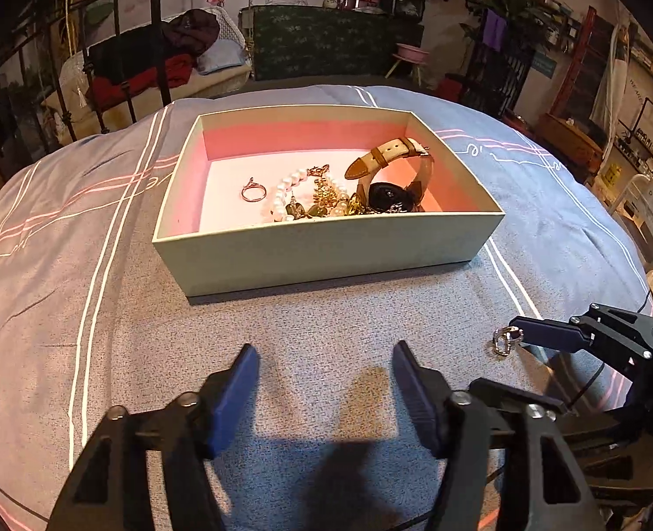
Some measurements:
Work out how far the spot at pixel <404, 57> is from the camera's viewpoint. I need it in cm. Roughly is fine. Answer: 201
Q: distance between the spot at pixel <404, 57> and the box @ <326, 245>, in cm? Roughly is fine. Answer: 292
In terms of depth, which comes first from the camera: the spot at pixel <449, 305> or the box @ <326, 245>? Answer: box @ <326, 245>
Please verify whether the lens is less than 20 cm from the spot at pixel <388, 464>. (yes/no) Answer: Yes
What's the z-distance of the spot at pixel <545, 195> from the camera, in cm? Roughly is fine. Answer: 28
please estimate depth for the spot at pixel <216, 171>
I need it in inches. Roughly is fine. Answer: 8
